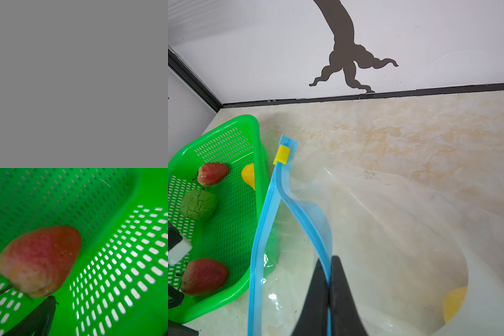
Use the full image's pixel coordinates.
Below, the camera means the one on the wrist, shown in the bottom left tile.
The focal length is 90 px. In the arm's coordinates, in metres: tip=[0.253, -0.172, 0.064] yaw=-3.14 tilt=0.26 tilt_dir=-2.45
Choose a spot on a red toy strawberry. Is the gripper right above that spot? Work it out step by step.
Red toy strawberry: pixel (39, 261)
Where the gripper would land: (93, 294)
Error right in the picture ≈ -0.046 m
Error up in the picture ≈ 0.043 m
Picture right, in the arm's axes = (cos(yaw), sin(yaw)) = (cos(-3.14), sin(-3.14)) = (-1.000, -0.002)
Picture up, in the arm's axes = (-sin(yaw), cos(yaw)) = (0.002, -1.000)
Move = error right · picture right + error up · picture up = -0.046 · (-1.000, -0.002) + 0.043 · (0.002, -1.000) = (0.046, -0.043) m
New position = tip + move = (0.253, -0.172) + (0.046, -0.043) = (0.299, -0.215) m
Distance to move = √(0.046² + (-0.043)²) = 0.063 m
Lined up (within 0.02 m)? 0.063 ≥ 0.02, so no
